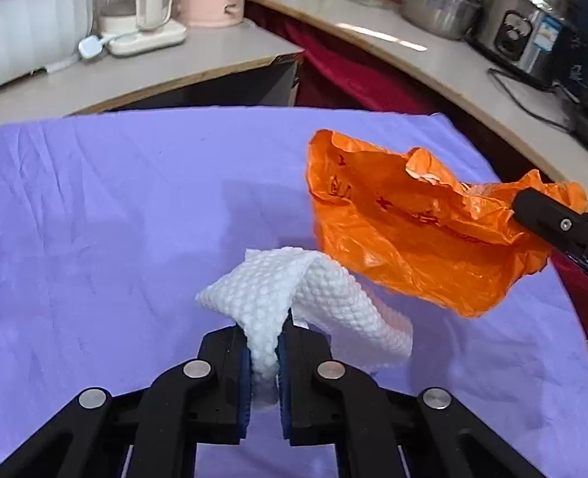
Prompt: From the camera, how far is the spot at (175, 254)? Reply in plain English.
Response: I'd estimate 8.7 inches.

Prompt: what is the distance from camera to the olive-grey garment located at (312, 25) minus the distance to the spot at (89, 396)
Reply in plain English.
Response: No olive-grey garment in view, so I can't say.

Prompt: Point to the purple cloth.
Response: (69, 243)

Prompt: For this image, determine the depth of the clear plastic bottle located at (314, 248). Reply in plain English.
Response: No clear plastic bottle in view, so I can't say.

